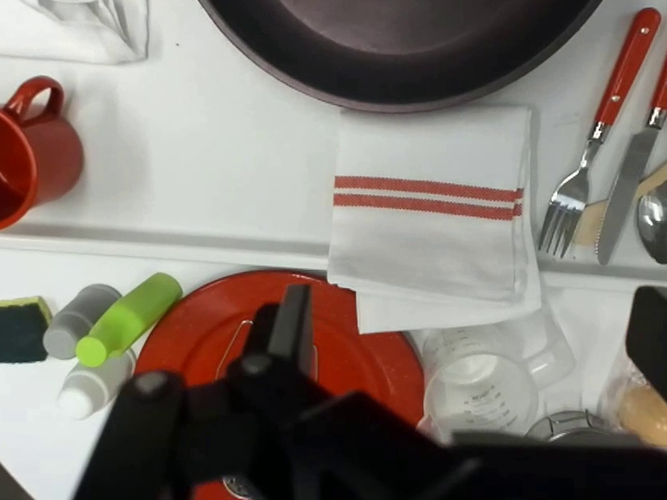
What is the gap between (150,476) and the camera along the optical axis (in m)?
0.09

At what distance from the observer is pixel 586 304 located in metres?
0.47

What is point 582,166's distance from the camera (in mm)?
436

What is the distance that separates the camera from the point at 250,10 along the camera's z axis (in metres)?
0.41

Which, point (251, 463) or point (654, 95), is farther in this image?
point (654, 95)

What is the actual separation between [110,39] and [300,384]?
39.4 cm

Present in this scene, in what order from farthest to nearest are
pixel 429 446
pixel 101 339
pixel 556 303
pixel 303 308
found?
pixel 556 303, pixel 101 339, pixel 303 308, pixel 429 446

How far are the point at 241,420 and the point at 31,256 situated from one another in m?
0.46

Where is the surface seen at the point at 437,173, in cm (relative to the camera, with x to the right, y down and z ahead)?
(7.9, -5.8, 44.0)

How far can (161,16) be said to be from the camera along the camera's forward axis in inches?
17.46

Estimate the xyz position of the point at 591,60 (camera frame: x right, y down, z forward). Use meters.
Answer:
(0.190, -0.140, 0.420)

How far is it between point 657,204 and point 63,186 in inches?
17.92

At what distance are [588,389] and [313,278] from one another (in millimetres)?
250

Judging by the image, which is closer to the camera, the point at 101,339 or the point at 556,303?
the point at 101,339

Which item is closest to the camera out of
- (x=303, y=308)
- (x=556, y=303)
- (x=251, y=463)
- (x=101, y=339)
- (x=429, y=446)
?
(x=429, y=446)

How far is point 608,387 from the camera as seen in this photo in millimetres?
482

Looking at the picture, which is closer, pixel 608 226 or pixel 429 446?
pixel 429 446

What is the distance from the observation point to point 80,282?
0.51 metres

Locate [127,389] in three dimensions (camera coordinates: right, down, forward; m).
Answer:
(-0.038, 0.026, 0.109)

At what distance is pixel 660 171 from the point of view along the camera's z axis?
0.43m

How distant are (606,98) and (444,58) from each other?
0.12 m

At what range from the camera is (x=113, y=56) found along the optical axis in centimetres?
44.5

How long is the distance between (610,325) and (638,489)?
1.402 ft
